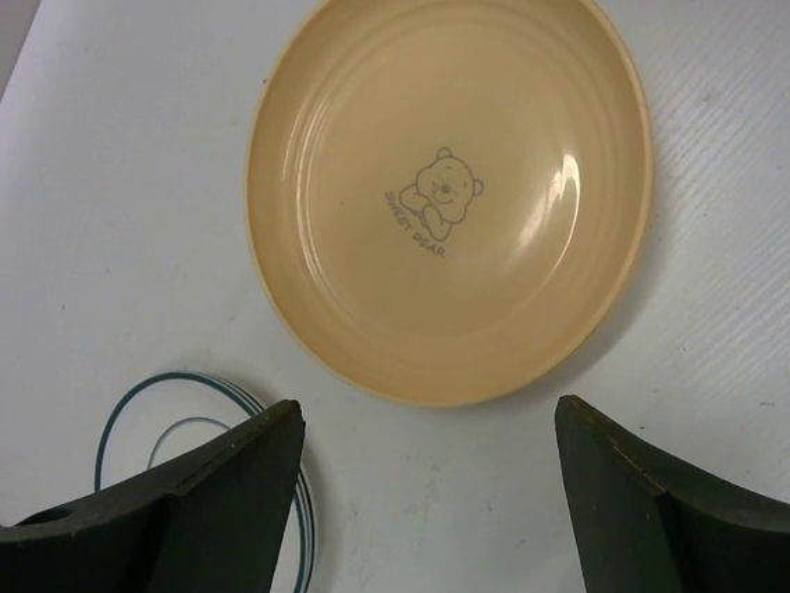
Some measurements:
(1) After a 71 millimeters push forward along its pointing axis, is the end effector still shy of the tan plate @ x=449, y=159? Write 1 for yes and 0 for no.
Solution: 1
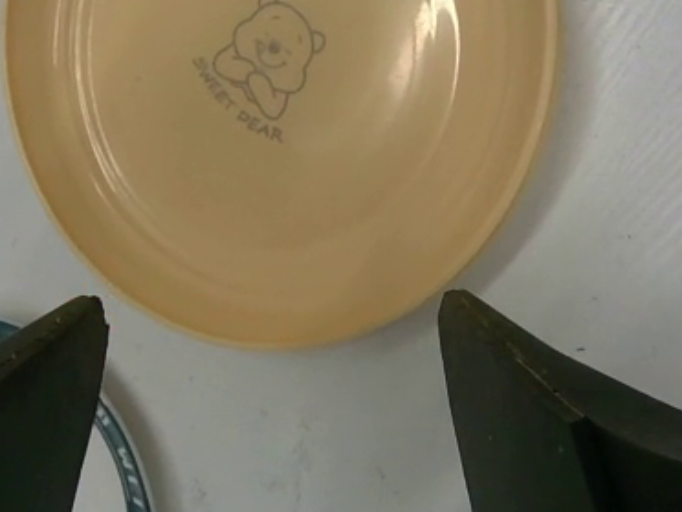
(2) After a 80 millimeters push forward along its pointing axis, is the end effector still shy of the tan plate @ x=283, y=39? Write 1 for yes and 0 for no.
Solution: 1
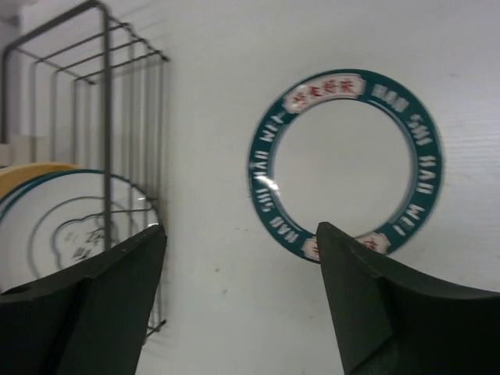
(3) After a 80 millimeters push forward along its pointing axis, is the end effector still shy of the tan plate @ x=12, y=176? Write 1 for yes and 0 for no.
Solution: 1
